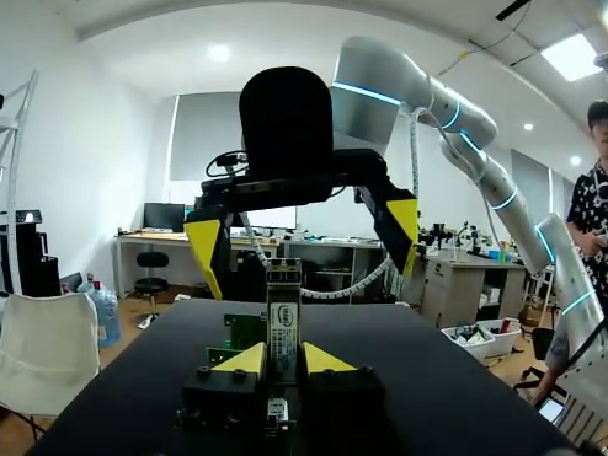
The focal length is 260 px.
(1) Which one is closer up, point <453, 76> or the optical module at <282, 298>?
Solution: Of the two, point <453, 76> and the optical module at <282, 298>, the one nearest the camera is the optical module at <282, 298>.
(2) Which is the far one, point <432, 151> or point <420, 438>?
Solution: In terms of distance to the camera, between point <432, 151> and point <420, 438> the larger belongs to point <432, 151>.
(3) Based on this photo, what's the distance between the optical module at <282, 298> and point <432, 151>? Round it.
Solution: The 3D distance between the optical module at <282, 298> and point <432, 151> comes to 359 centimeters.
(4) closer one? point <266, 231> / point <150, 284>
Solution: Between point <266, 231> and point <150, 284>, the one that comes first in depth is point <150, 284>.
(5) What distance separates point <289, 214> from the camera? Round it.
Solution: The camera is separated from point <289, 214> by 291 centimeters.
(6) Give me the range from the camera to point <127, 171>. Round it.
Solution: In this image, the depth of point <127, 171> is roughly 244 centimeters.
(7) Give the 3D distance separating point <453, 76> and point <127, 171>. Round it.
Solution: Measured point to point, point <453, 76> and point <127, 171> are 375 centimeters apart.
